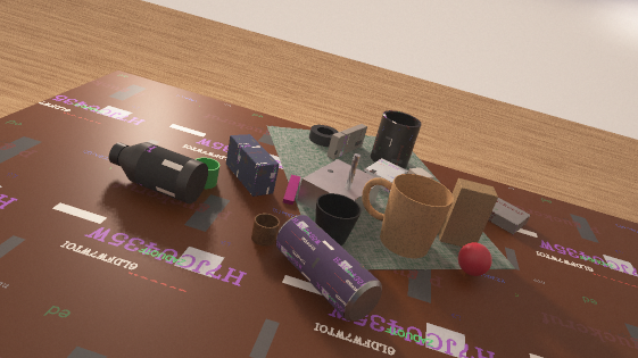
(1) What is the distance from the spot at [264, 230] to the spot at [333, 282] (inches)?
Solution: ~4.8 inches
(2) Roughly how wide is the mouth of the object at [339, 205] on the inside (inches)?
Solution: ~2.2 inches
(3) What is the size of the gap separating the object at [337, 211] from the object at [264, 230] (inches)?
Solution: ~1.9 inches
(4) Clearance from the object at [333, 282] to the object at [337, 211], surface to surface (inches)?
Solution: ~0.6 inches
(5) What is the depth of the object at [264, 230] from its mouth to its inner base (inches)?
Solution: ~1.0 inches
